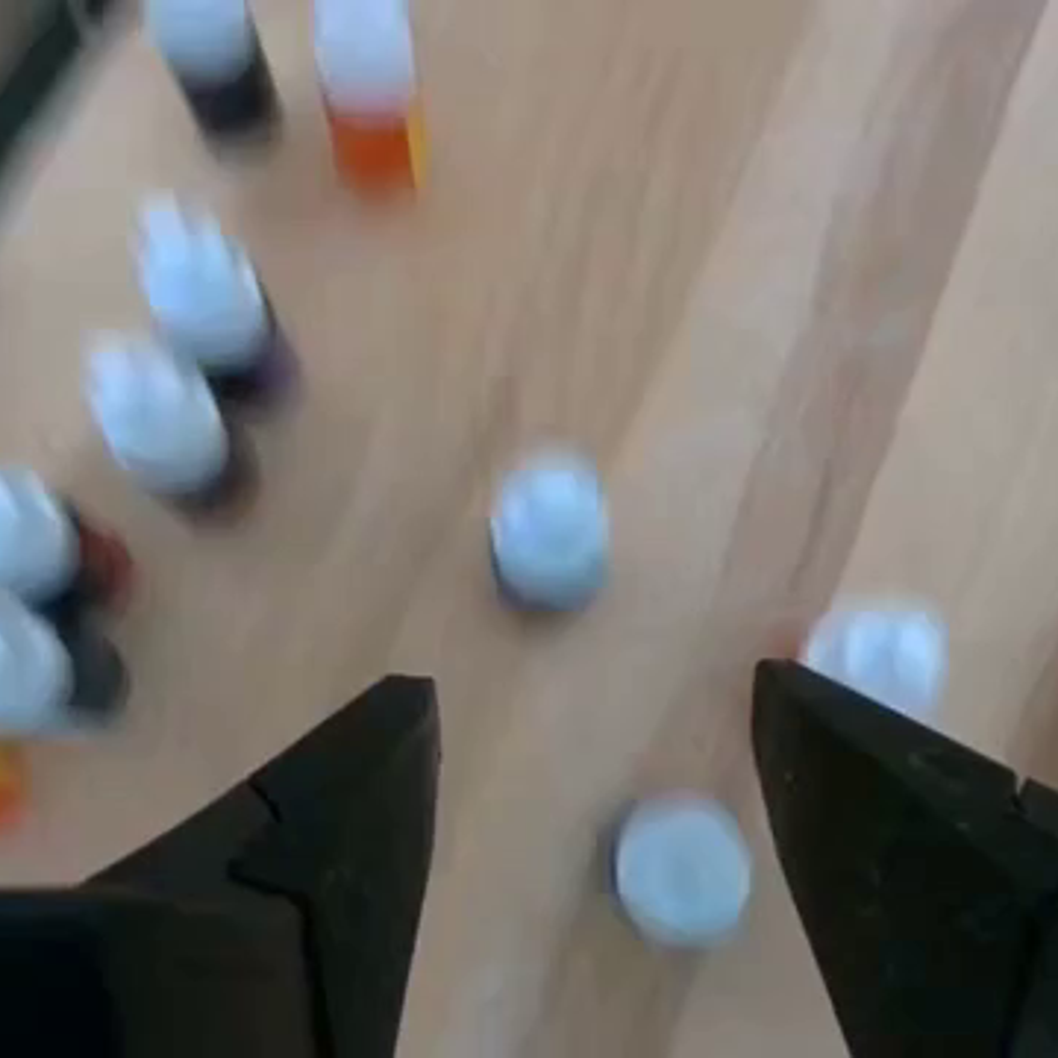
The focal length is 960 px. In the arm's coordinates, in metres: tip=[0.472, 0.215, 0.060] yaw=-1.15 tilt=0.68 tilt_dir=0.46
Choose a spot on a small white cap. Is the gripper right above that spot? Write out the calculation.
Small white cap: pixel (683, 853)
Spot straight below the gripper: (580, 748)
Error right in the picture ≈ 0.012 m
Error up in the picture ≈ -0.017 m
Picture right, in the arm's axes = (cos(yaw), sin(yaw)) = (cos(-1.15), sin(-1.15)) = (0.408, -0.913)
Picture up, in the arm's axes = (-sin(yaw), cos(yaw)) = (0.913, 0.408)
Move = error right × picture right + error up × picture up = 0.012 × (0.408, -0.913) + (-0.017) × (0.913, 0.408) = (-0.011, -0.018) m
Target = tip + move = (0.472, 0.215) + (-0.011, -0.018) = (0.461, 0.197) m
Distance to move = √((-0.011)² + (-0.018)²) = 0.021 m
Lined up (within 0.02 m)? 0.021 ≥ 0.02, so no
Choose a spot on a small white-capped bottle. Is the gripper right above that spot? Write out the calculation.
Small white-capped bottle: pixel (551, 501)
Spot straight below the gripper: (580, 748)
Error right in the picture ≈ -0.006 m
Error up in the picture ≈ 0.029 m
Picture right, in the arm's axes = (cos(yaw), sin(yaw)) = (cos(-1.15), sin(-1.15)) = (0.408, -0.913)
Picture up, in the arm's axes = (-sin(yaw), cos(yaw)) = (0.913, 0.408)
Move = error right × picture right + error up × picture up = -0.006 × (0.408, -0.913) + 0.029 × (0.913, 0.408) = (0.024, 0.017) m
Target = tip + move = (0.472, 0.215) + (0.024, 0.017) = (0.496, 0.232) m
Distance to move = √(0.024² + 0.017²) = 0.029 m
Lined up (within 0.02 m)? 0.029 ≥ 0.02, so no
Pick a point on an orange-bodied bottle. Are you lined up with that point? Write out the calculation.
Orange-bodied bottle: pixel (362, 113)
Spot straight below the gripper: (580, 748)
Error right in the picture ≈ -0.038 m
Error up in the picture ≈ 0.110 m
Picture right, in the arm's axes = (cos(yaw), sin(yaw)) = (cos(-1.15), sin(-1.15)) = (0.408, -0.913)
Picture up, in the arm's axes = (-sin(yaw), cos(yaw)) = (0.913, 0.408)
Move = error right × picture right + error up × picture up = -0.038 × (0.408, -0.913) + 0.110 × (0.913, 0.408) = (0.085, 0.080) m
Target = tip + move = (0.472, 0.215) + (0.085, 0.080) = (0.557, 0.295) m
Distance to move = √(0.085² + 0.080²) = 0.117 m
Lined up (within 0.02 m)? 0.117 ≥ 0.02, so no
